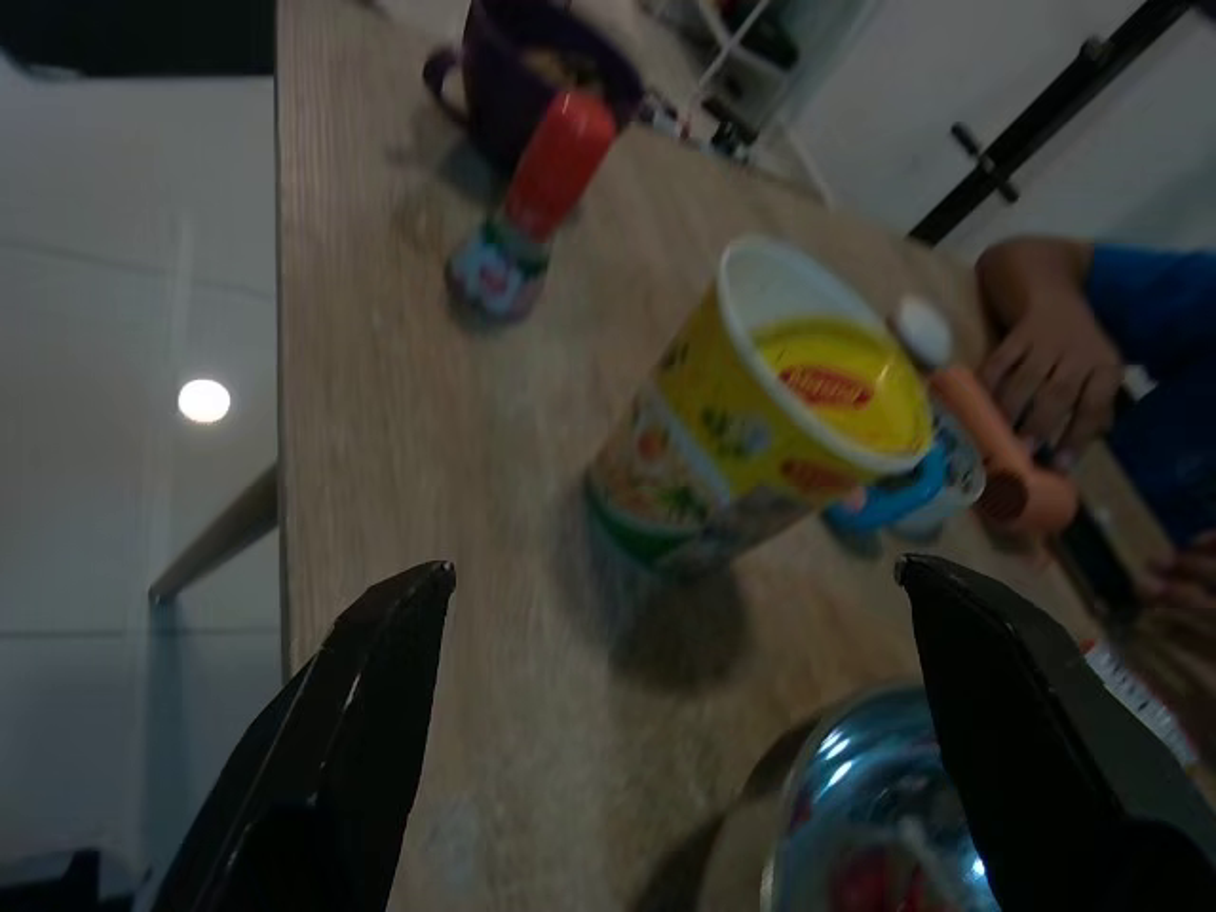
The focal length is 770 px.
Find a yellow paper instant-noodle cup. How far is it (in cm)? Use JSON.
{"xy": [783, 399], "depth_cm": 20.2}
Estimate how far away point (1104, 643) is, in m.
0.449
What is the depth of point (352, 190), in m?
0.333
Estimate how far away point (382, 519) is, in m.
0.239
